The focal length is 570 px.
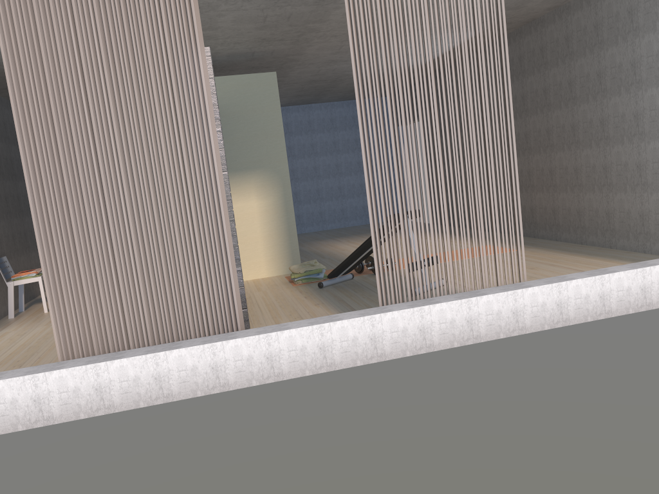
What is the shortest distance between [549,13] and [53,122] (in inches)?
229

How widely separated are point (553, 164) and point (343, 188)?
20.1ft

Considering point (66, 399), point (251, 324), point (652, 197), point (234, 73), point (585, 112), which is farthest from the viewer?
point (234, 73)

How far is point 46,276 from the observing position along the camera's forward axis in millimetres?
3391

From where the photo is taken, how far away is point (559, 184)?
277 inches

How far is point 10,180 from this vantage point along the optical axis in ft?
24.9

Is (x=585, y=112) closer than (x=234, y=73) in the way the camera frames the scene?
Yes

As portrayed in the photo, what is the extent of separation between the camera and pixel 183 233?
353 cm

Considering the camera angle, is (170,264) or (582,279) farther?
(582,279)

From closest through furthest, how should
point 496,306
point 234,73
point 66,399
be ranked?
point 66,399
point 496,306
point 234,73

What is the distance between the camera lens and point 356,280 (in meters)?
6.30

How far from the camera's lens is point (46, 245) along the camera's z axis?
3.38m

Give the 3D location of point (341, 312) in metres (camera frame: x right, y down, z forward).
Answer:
(0.10, 0.56, 4.90)

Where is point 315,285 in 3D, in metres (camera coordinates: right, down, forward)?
(-0.16, 0.43, 6.26)

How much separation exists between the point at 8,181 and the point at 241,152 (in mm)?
3191

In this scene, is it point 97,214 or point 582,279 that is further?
point 582,279

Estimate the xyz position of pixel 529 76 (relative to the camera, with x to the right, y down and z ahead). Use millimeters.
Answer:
(2569, -2197, 7337)

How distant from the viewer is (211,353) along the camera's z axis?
11.2 ft

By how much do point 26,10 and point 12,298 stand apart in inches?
168

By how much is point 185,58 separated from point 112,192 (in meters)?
0.92

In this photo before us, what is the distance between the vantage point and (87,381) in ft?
10.8

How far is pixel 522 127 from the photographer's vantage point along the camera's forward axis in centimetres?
767

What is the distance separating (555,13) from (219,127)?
15.4ft
